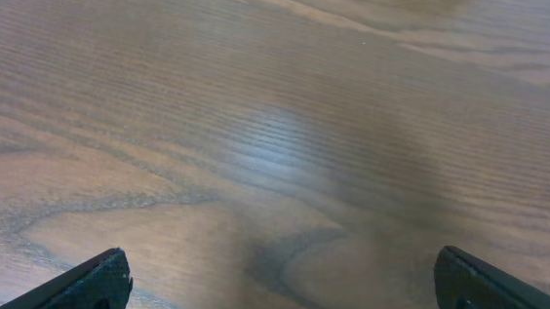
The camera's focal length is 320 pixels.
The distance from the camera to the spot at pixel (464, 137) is 24 cm.
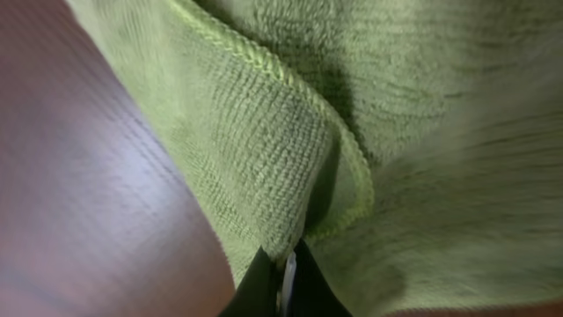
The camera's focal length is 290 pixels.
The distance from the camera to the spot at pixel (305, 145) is 10 cm.
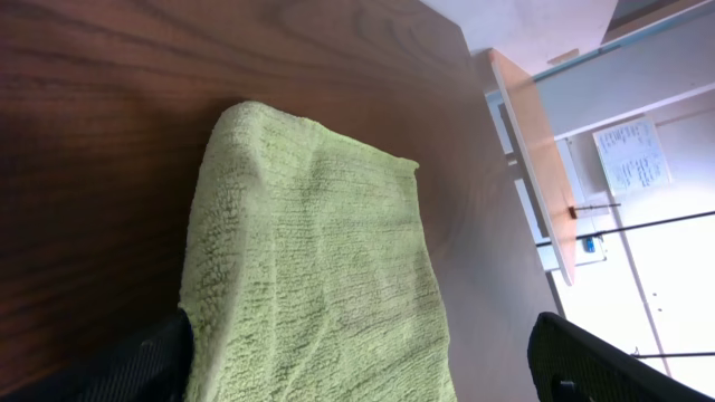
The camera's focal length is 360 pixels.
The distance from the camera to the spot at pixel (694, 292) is 281 cm.
